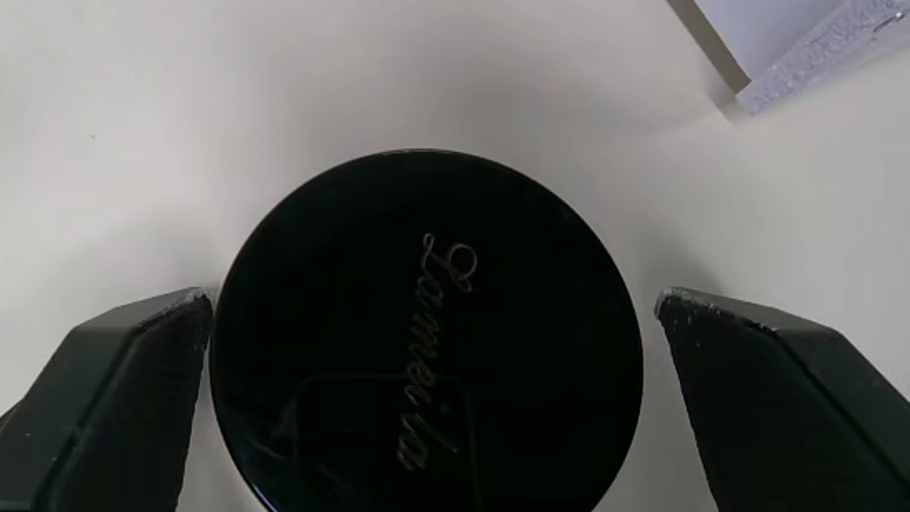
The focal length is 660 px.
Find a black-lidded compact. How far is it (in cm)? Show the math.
Position in the image: (427, 359)
Edge pixels: (212, 366), (640, 366)
Apparent size = 640 − 212 = 428 px
Physical size ≈ 5.2 cm
Distance = focal length × physical size / apparent size = 660 × 5.2 / 428 = 8.0 cm
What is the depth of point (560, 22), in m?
0.13
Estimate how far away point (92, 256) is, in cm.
10.9
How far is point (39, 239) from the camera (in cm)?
11.0
